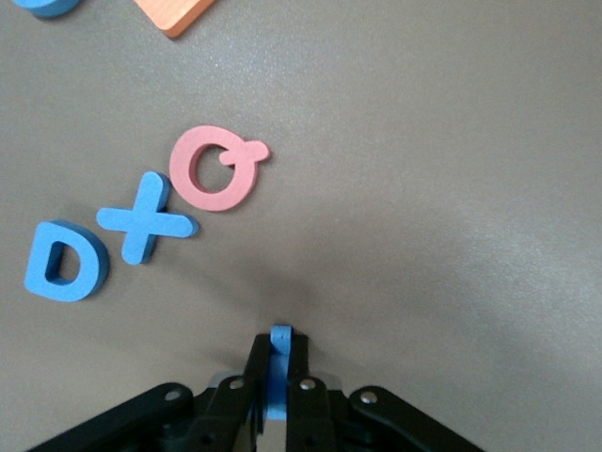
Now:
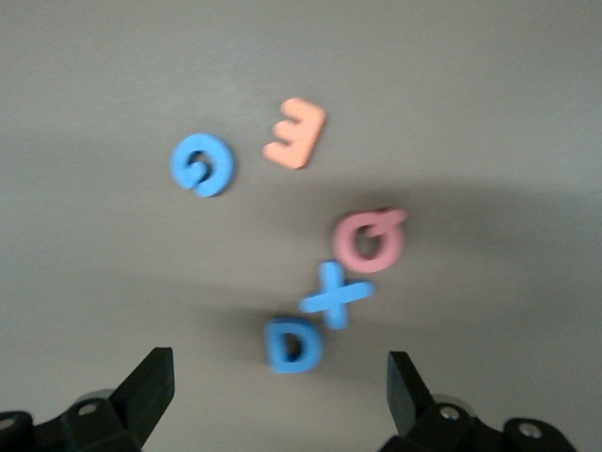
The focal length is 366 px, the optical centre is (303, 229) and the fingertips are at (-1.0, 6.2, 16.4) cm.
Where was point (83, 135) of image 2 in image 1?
out of view
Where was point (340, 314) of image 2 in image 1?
[141, 245]
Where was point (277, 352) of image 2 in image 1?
[41, 263]
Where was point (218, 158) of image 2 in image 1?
out of view
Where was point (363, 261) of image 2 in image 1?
[197, 190]
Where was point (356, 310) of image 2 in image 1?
[165, 249]
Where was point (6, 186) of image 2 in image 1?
out of view
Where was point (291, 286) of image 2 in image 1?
[97, 186]
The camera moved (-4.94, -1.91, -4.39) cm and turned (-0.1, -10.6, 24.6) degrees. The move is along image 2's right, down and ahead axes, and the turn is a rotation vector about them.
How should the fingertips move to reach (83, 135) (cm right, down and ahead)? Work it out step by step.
Same point in image 1: out of view, so can't triangulate
Estimated depth ≈ 20.4 cm
Right of the camera ≈ -12.5 cm
Down from the camera ≈ -5.3 cm
Offset = (right, down, depth) − fingertips = (-12.5, -5.3, 20.4) − (-1.0, 6.2, 16.4) = (-11.5, -11.5, 4.0) cm
If I closed now, would that point be between the fingertips? no
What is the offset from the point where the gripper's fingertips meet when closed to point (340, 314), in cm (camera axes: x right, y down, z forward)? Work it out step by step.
Same point in image 1: (141, 245)
Lens distortion: small
Without the rotation = (141, 245) rotated by (0.1, 10.6, -24.6) degrees = (234, 292)
Parallax in x = 234 − 340 = -106 px
Pixels from centre = 234 − 303 = -69 px
Depth = (focal length × move right − pixels from centre × move ahead) / parallax = (366 × (-4.94) − (-69) × (-4.39)) / (-106) = (-1808.04 − 302.91) / (-106) = -2110.95 / (-106) = 19.9 cm
Right of the camera = (x − centre x) × depth / focal length = (340 − 303) × 19.9 / 366 = 2.0 cm
Down from the camera = (y − centre y) × depth / focal length = (314 − 229) × 19.9 / 366 = 4.6 cm
Offset = (right, down, depth) − fingertips = (2.0, 4.6, 19.9) − (-1.0, 6.2, 16.4) = (3.0, -1.6, 3.5) cm
If I closed now, would that point be between the fingertips? no
